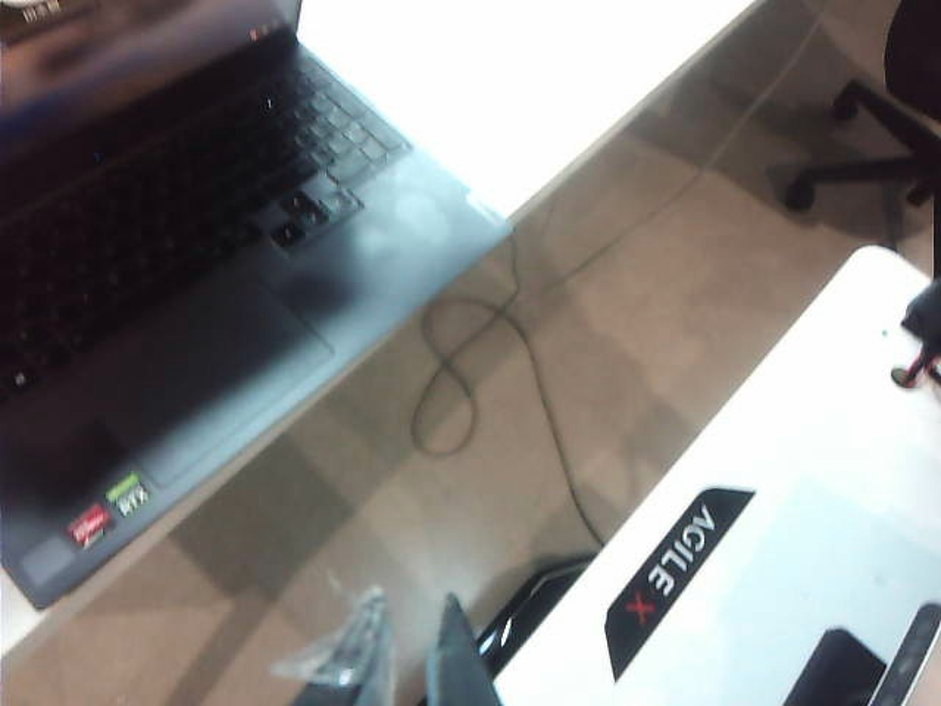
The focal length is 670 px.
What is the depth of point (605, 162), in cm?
157.7
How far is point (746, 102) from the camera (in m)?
1.75
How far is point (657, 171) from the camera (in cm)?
159.2
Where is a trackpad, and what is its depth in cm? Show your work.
Pixel: (221, 356)
Opposite edges: (122, 440), (286, 309)
Span in the image = sqrt((286 - 122)^2 + (440 - 309)^2) = 210 px
Real span: about 11.6 cm
Depth = focal length * real span / span in the image = 670 * 11.6 / 210 = 37.0 cm
